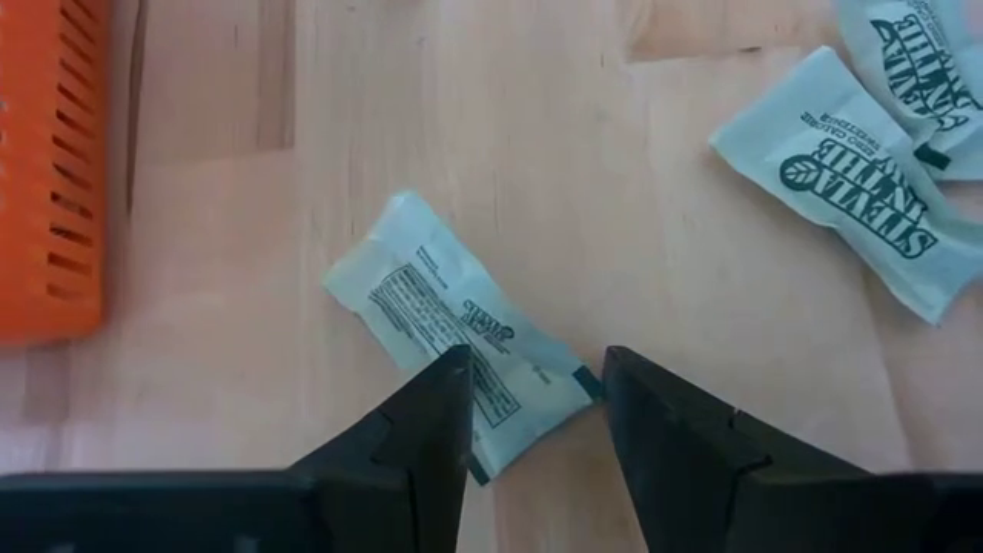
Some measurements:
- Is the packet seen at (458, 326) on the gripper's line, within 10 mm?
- no
